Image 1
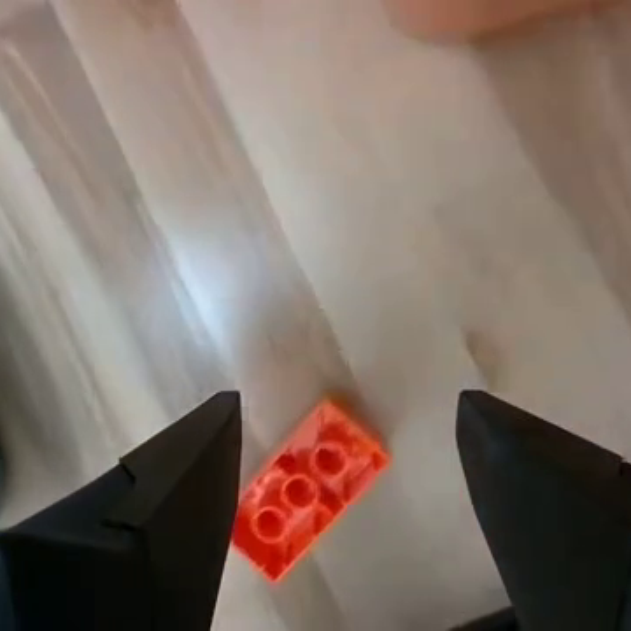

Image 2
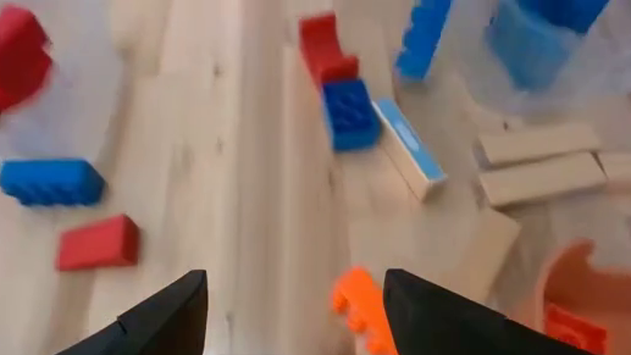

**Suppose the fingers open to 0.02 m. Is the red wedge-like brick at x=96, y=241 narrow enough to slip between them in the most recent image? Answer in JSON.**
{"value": false}

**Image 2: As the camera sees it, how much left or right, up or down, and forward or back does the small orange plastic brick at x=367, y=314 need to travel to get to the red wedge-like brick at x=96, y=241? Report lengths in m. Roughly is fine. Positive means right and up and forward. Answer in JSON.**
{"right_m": -0.17, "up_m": 0.04, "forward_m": 0.05}

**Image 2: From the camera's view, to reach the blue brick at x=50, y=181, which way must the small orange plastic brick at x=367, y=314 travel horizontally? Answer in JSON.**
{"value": "left"}

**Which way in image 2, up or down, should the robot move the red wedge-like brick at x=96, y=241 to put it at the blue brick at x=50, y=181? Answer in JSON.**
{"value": "up"}

